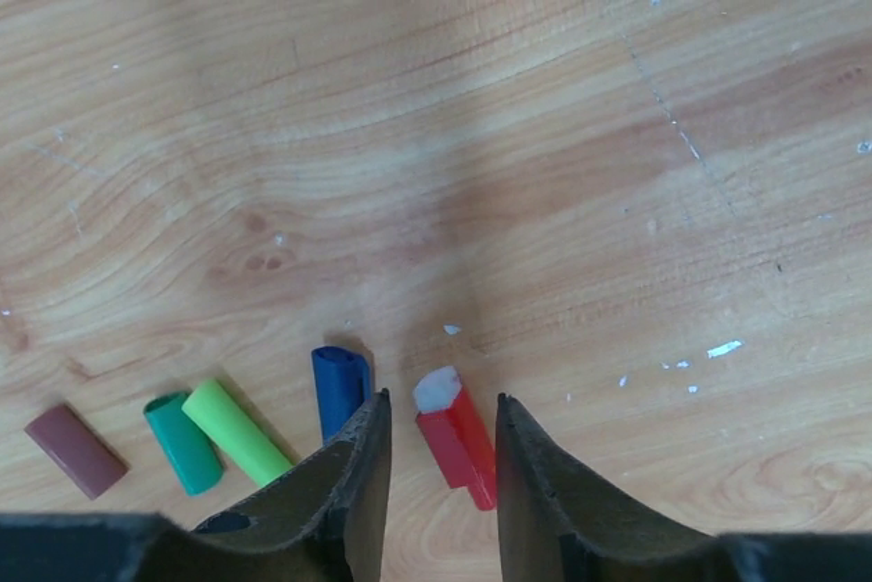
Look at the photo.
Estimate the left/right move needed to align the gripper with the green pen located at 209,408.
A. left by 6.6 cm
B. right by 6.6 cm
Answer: A
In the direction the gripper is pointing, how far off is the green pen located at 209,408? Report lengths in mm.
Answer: 10 mm.
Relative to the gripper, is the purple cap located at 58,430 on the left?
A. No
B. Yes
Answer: B
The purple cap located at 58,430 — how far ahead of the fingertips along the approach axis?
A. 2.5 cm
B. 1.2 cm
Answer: B
